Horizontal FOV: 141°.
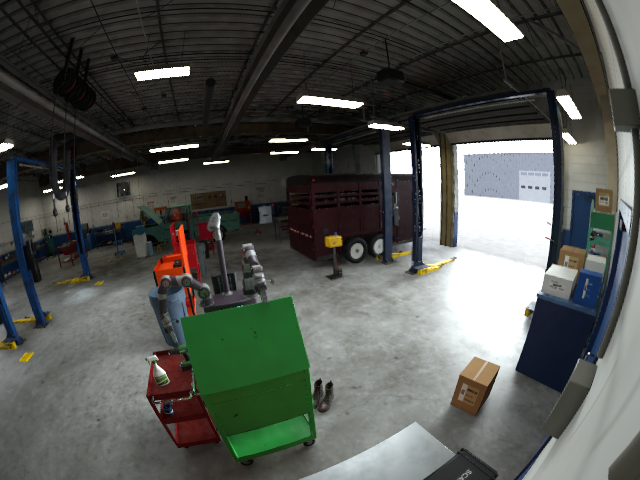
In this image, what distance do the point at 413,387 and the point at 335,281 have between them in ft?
10.927

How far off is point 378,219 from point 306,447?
598.1cm

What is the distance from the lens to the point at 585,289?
1493 mm

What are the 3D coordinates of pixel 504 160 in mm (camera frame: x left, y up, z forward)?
(-23949, 10320, 26867)

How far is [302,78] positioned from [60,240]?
15510 mm

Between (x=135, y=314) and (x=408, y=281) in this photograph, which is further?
(x=408, y=281)

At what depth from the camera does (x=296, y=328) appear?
60.79 inches

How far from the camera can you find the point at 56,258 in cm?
873.7

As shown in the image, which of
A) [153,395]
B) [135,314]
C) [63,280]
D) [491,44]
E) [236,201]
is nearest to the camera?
[153,395]

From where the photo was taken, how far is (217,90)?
535.4 centimetres

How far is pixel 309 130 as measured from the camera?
9425 millimetres

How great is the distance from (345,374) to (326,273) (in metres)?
3.460

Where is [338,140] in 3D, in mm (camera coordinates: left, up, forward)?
(-627, 3372, 8389)

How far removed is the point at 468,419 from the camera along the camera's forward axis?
1.740m

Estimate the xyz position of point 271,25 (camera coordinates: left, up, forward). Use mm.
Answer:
(490, 2168, 1979)

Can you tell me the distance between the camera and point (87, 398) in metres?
1.794

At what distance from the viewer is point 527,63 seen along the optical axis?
3.120 meters

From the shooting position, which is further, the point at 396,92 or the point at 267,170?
the point at 267,170

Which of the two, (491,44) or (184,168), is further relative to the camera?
(184,168)

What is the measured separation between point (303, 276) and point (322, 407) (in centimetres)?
389.5

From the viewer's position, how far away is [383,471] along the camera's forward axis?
0.697m

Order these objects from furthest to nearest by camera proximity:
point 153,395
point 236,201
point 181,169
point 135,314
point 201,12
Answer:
point 236,201, point 181,169, point 135,314, point 201,12, point 153,395

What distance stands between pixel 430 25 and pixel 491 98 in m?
1.544
